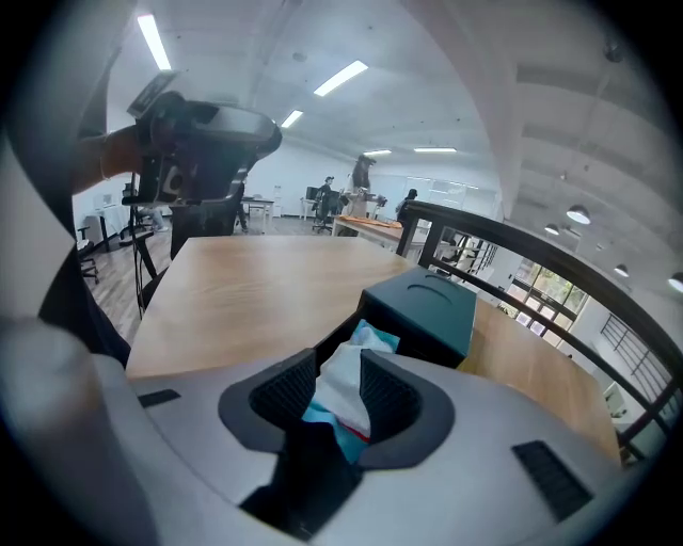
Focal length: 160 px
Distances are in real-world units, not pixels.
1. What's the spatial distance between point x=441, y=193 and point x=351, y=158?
13.4 ft.
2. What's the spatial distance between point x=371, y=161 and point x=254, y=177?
15.8 ft.
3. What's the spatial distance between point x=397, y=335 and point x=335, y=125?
21.8 ft.
